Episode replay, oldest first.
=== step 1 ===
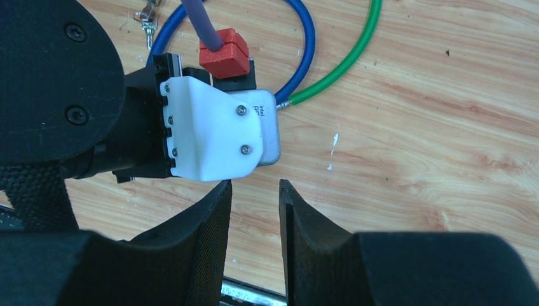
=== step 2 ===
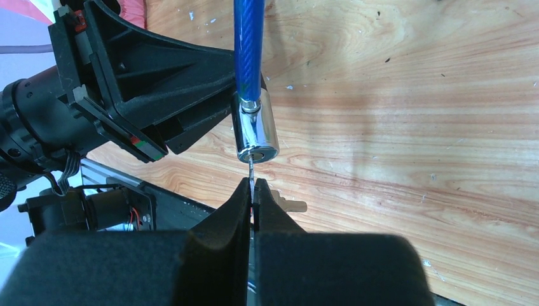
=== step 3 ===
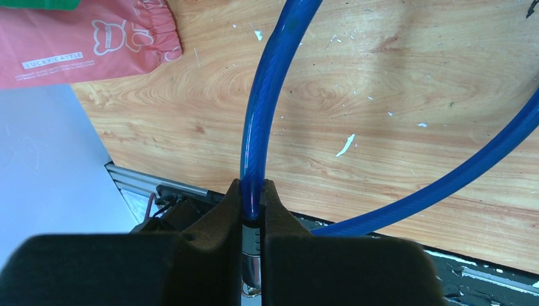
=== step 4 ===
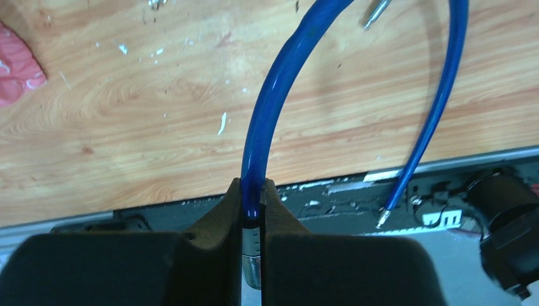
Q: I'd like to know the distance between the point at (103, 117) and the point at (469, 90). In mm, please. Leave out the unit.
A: 435
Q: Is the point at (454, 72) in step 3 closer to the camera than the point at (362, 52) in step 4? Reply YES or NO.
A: YES
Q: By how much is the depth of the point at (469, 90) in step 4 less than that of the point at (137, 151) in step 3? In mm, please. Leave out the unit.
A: 244
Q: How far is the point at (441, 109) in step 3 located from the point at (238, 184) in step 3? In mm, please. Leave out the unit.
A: 174
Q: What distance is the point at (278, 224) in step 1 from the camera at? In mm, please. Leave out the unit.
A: 304
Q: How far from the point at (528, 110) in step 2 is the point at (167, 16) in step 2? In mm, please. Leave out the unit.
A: 364
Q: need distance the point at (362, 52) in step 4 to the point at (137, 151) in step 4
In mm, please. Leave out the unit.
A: 314
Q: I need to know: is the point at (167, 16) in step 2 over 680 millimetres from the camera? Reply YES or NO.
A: NO
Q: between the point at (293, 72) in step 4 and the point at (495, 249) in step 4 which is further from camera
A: point at (495, 249) in step 4
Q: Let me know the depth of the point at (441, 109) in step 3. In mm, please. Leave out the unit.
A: 209
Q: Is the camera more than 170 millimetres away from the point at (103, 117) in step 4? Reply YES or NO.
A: YES
